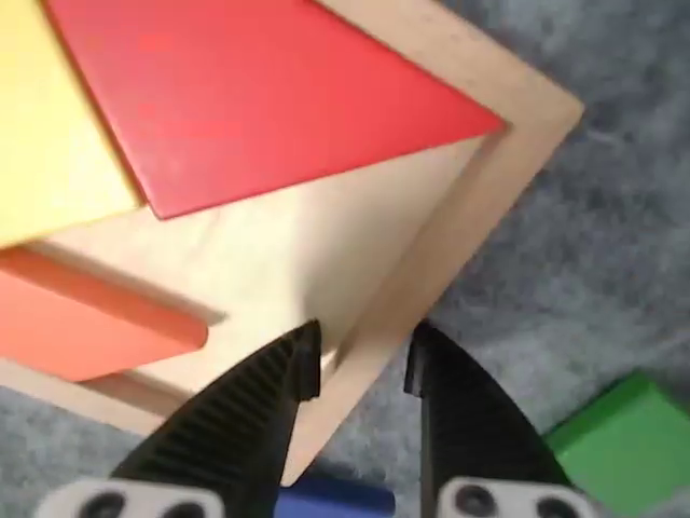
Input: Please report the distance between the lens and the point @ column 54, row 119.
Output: Approx. 9.1cm.
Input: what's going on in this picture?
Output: a gripper is held over the edge of a wooden tray with colourful flat puzzle pieces in it, and a couple more pieces lie on the grey surface outside.
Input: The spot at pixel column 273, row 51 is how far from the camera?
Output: Approx. 8.5cm.
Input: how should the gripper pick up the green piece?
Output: close the fingers gently on two opposite sides of it, then lift it straight up off the grey surface.
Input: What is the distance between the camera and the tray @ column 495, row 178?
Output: Approx. 9.8cm.
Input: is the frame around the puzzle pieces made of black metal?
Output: no, the frame looks like light-coloured wood.
